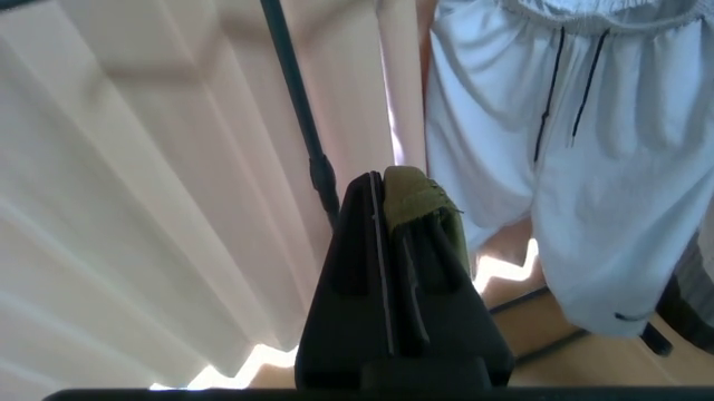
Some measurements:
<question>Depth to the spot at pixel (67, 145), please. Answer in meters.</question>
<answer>It's 0.578m away.</answer>
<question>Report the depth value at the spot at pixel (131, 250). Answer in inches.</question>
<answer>Approximately 28.9in.</answer>
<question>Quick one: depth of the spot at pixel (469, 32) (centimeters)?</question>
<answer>About 56.8cm from the camera.</answer>
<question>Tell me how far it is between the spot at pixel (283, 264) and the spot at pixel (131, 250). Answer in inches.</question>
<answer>Around 13.2in.</answer>
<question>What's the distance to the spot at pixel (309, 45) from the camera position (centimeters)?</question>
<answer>The depth is 59.0cm.</answer>
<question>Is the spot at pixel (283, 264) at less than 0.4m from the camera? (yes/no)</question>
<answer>no</answer>
